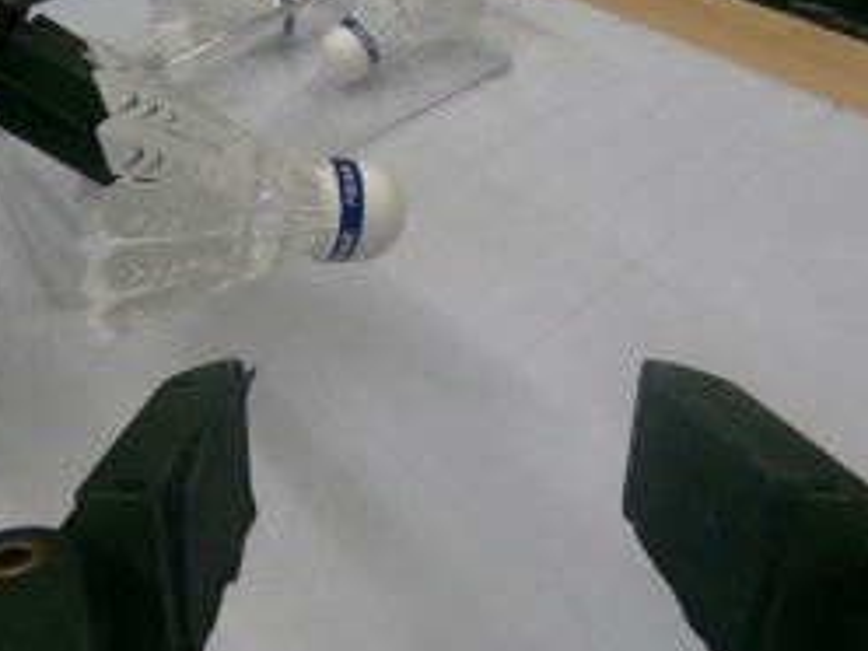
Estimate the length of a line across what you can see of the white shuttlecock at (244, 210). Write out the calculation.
Real span ≈ 7.2 cm
Edge pixels: (94, 201), (402, 221)
Apparent span = √((402 - 94)² + (221 - 201)²) = 309 px
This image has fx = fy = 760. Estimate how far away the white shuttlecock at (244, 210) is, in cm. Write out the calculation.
Depth = focal length × real span / apparent span = 760 × 7.2 / 309 = 17.7 cm
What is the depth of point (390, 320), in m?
0.279
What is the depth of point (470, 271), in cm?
29.2
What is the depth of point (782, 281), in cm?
27.9
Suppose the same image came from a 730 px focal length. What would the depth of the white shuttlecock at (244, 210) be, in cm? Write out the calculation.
Depth = focal length × real span / apparent span = 730 × 7.2 / 309 = 17.0 cm
